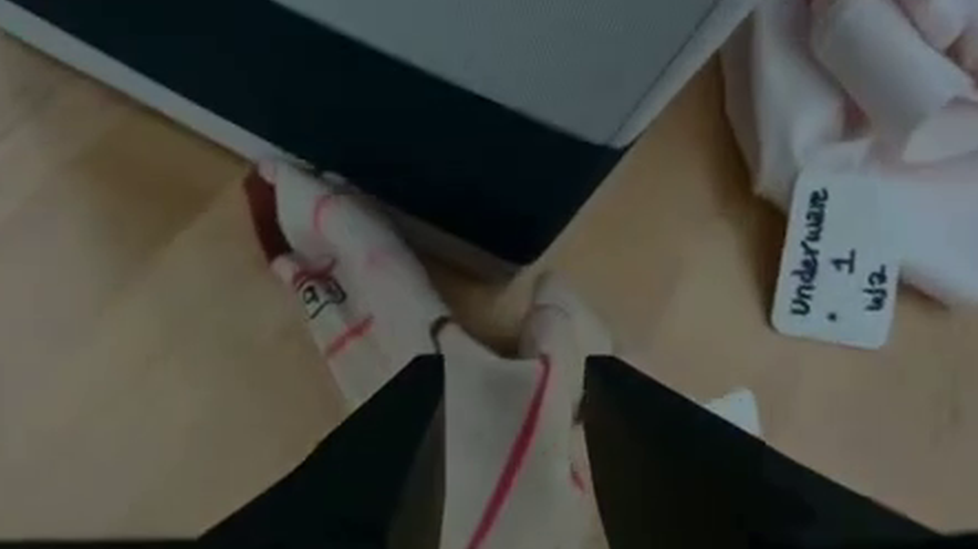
From which side should air be blown at the paper tag at [833, 304] to move it toward the photo's middle, left or right? -> Right
Pulling the pink garment at [926, 58] toward the side edge of the photo it's closest to: right or left? -> Right
